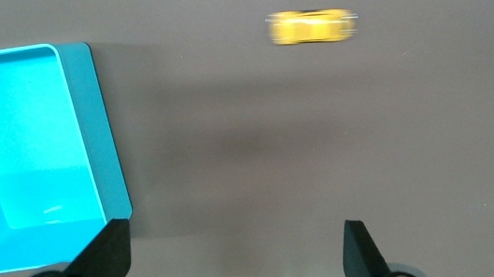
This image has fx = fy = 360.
<question>How far to go forward till I'm level with the yellow beetle car at (303, 26) (metres)? A rough figure will do.</question>
<answer>Around 0.39m.</answer>
<question>Is the yellow beetle car at (303, 26) right of the gripper or left of it?</question>
<answer>Right.</answer>
<question>What vertical correction in the tool frame aligns the tool tip with the yellow beetle car at (303, 26) (metres)? A rough figure will do.</question>
<answer>Up: 0.13m.</answer>
